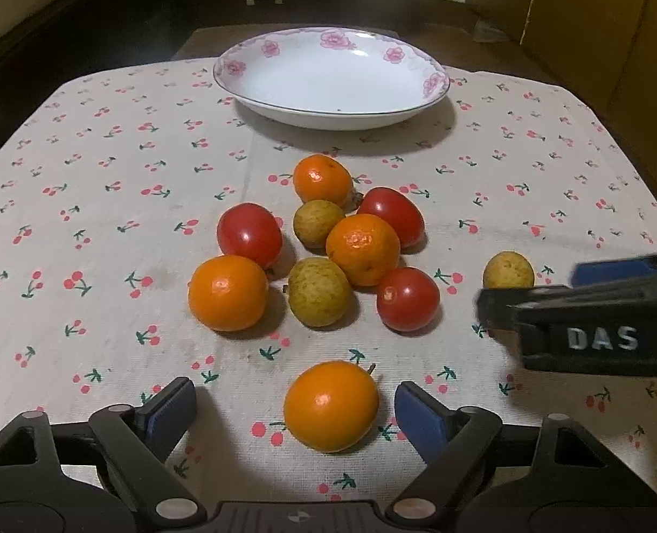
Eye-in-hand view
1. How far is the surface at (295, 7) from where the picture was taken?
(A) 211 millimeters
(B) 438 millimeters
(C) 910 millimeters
(C)
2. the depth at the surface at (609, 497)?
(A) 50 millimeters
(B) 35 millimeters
(A)
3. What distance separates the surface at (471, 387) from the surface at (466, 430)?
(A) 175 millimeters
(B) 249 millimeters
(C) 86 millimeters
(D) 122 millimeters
(C)
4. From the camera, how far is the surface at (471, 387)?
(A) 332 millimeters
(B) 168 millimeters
(B)
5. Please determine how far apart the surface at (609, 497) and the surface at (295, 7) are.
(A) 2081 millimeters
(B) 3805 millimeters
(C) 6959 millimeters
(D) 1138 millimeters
(D)
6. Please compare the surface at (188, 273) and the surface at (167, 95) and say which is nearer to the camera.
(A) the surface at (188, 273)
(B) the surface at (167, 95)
(A)
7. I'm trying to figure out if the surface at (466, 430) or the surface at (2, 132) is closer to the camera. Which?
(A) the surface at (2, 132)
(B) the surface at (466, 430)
(B)
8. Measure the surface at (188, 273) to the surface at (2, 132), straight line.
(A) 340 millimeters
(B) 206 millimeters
(A)
